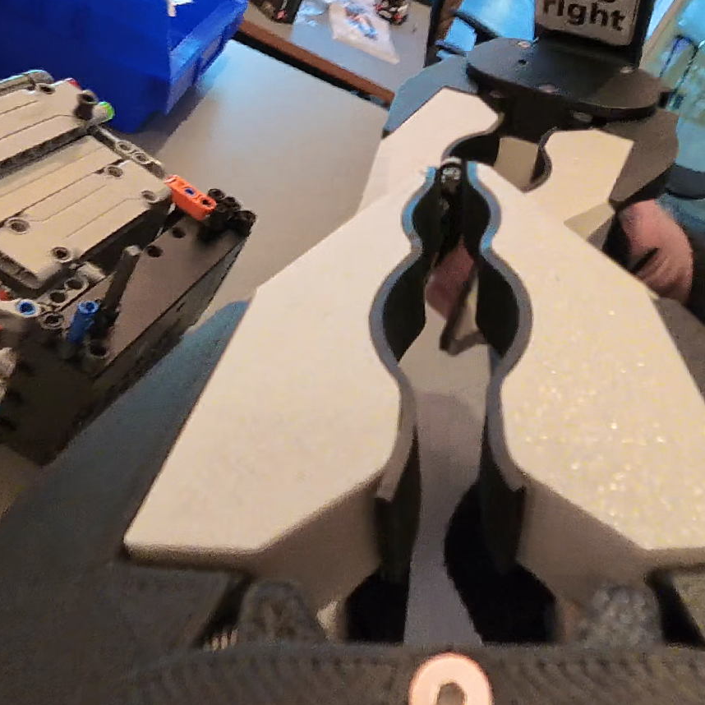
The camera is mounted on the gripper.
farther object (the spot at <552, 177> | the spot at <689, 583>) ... spot at <552, 177>
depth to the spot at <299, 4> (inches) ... 63.1
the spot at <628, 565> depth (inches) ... 2.5
